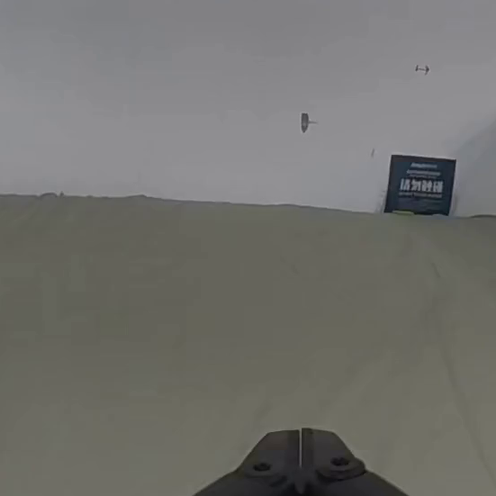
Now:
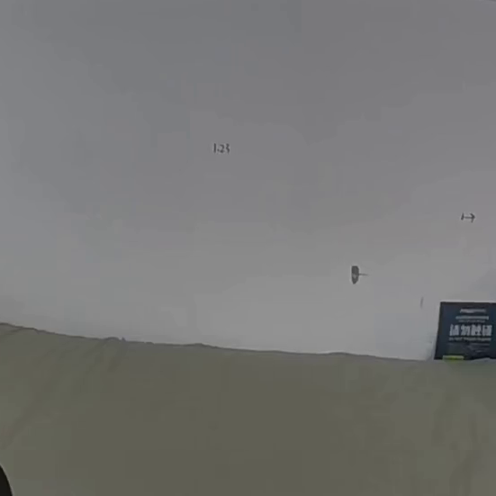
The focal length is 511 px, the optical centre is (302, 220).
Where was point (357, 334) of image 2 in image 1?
[306, 187]
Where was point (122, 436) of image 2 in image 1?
[67, 282]
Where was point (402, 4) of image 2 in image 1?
out of view
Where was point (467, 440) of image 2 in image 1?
[430, 283]
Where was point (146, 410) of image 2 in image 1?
[91, 257]
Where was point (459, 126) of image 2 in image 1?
out of view
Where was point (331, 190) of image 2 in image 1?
[282, 35]
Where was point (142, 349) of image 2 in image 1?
[83, 203]
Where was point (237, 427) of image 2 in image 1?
[189, 269]
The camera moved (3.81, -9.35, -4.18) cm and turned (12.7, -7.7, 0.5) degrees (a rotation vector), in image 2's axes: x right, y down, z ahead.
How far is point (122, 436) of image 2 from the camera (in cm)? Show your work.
Match in image 1: (67, 282)
Lens distortion: too large to triangulate
Depth by eye ≈ 71.8 cm
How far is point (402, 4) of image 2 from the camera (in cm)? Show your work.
Match in image 1: out of view, so can't triangulate
Depth by eye ≈ 117.7 cm
